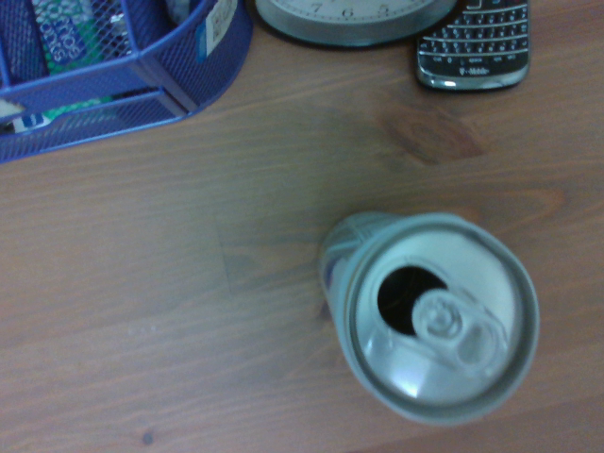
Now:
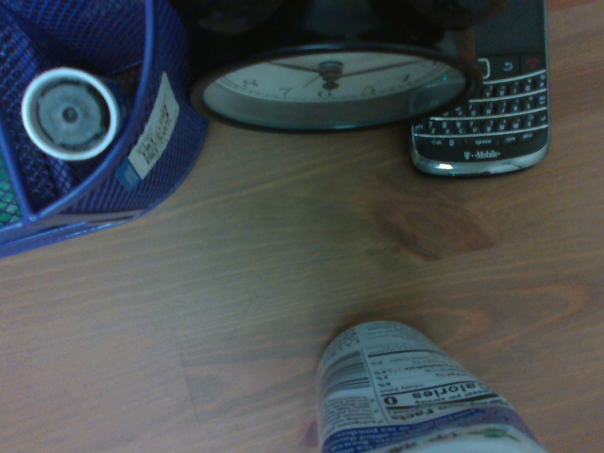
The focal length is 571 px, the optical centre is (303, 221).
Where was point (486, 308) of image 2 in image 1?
[475, 206]
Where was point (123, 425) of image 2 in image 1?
[169, 293]
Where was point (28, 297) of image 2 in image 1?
[95, 181]
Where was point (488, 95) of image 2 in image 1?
[480, 22]
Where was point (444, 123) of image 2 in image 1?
[443, 43]
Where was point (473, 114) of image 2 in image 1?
[467, 37]
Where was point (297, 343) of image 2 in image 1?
[317, 230]
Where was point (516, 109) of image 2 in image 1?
[502, 35]
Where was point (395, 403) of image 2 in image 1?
moved
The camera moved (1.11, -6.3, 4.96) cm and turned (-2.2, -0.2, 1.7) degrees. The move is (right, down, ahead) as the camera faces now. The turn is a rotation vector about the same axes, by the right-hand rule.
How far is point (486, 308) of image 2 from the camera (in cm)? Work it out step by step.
Same point in image 1: (475, 206)
Lens distortion: small
Corrected for the turn = (475, 206) rotated by (2.2, 0.2, -1.7) degrees = (477, 179)
Disparity in y = 179 − 308 = -129 px
Pixels from centre = 179 − 221 = -42 px
Depth = (focal length × move down − pixels from centre × move ahead) ÷ disparity = (571 × (-6.3) − (-42) × 4.96) ÷ (-129) = (-3597.3 − (-208.32)) ÷ (-129) = -3388.98 ÷ (-129) = 26.3 cm
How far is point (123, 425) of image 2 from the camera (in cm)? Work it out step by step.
Same point in image 1: (169, 293)
Lens distortion: small
Corrected for the turn = (169, 293) rotated by (2.2, 0.2, -1.7) degrees = (174, 275)
Disparity in y = 275 − 425 = -150 px
Pixels from centre = 275 − 221 = 54 px
Depth = (focal length × move down − pixels from centre × move ahead) ÷ disparity = (571 × (-6.3) − 54 × 4.96) ÷ (-150) = (-3597.3 − 267.84) ÷ (-150) = -3865.14 ÷ (-150) = 25.8 cm
